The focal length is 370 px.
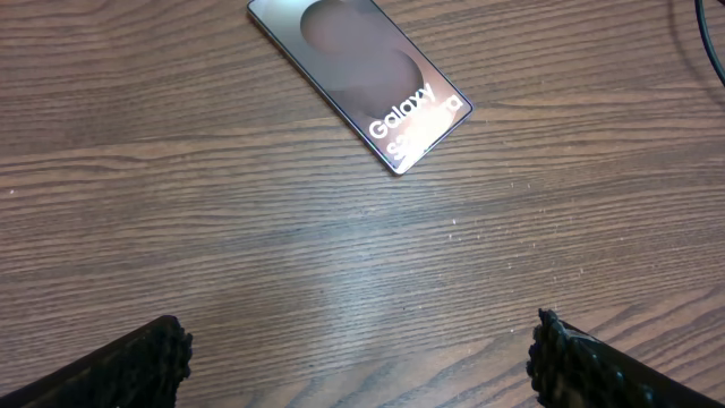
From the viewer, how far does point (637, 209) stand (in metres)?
0.28

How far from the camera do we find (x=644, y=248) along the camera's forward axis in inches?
10.65

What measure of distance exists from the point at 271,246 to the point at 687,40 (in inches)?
15.51

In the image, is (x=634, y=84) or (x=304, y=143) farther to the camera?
(x=634, y=84)

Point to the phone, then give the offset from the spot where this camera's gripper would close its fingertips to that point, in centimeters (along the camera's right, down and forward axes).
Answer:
(360, 82), offset (-0.1, -11.9, 16.3)

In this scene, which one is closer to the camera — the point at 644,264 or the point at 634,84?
the point at 644,264

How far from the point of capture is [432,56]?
11.06 inches

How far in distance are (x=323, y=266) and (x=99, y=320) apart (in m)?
0.13

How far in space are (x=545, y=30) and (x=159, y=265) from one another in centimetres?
33.8

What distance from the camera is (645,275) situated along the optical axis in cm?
26.6

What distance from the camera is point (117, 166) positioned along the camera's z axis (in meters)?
0.23

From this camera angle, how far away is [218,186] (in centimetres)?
23.7

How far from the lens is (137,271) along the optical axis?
0.22 metres

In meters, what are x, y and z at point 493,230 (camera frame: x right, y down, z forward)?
(0.091, 0.018, 0.257)

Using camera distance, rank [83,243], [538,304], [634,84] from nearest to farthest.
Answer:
1. [83,243]
2. [538,304]
3. [634,84]

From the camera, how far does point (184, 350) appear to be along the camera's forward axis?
9.7cm

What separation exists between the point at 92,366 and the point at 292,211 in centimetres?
17.5

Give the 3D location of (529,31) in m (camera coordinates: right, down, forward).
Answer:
(0.136, -0.142, 0.299)
